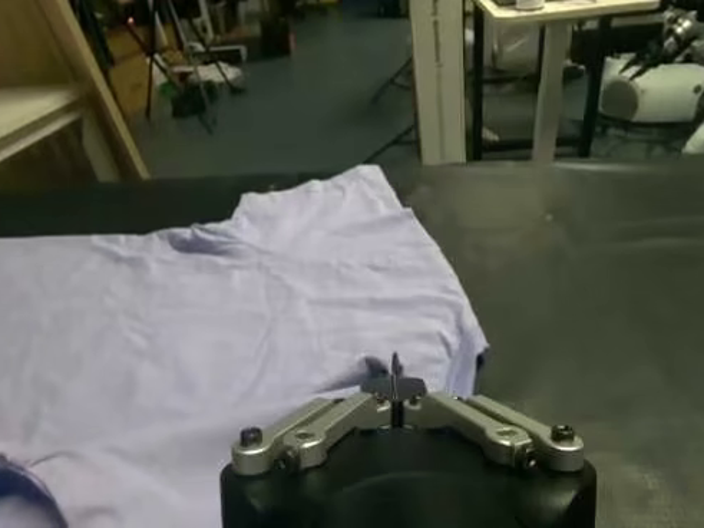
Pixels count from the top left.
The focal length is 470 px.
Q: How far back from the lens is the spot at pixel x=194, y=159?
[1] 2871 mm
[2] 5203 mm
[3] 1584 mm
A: 1
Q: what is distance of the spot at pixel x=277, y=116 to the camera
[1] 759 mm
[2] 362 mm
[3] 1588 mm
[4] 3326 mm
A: 4
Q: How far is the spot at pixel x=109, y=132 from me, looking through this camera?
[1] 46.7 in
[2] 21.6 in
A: 1
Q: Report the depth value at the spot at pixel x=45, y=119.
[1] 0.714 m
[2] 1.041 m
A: 2
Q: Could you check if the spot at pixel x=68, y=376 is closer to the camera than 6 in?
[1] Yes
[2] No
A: 2
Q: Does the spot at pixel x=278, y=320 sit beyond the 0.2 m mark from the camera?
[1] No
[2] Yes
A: 2
